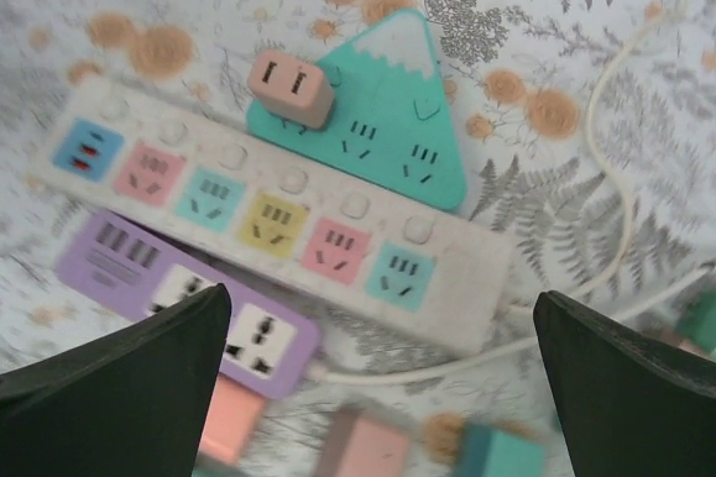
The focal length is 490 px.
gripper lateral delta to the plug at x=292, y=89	left: 5.1 centimeters
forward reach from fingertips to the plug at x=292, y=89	15.2 centimeters
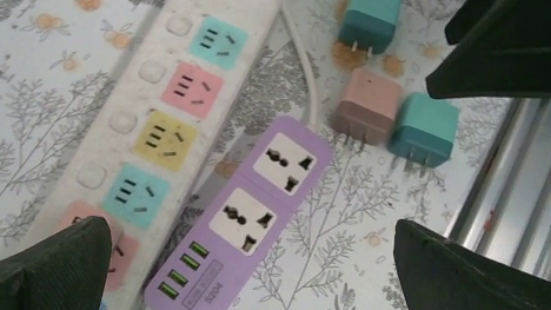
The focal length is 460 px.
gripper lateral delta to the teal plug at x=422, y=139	right: 12.6 centimeters
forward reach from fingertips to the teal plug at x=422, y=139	15.5 centimeters
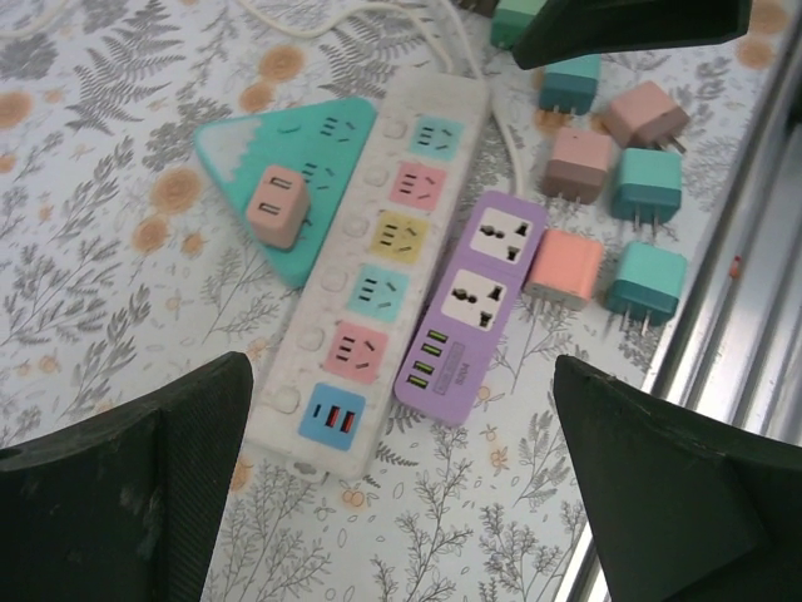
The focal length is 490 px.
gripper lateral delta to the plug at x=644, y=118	right: 17.6 centimeters
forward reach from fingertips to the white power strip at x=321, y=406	6.4 centimeters
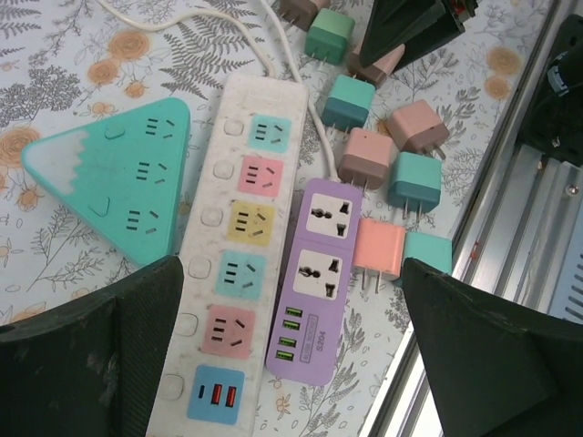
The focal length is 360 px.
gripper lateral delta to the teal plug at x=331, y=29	right: 3.9 centimeters
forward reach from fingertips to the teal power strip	12.8 centimeters
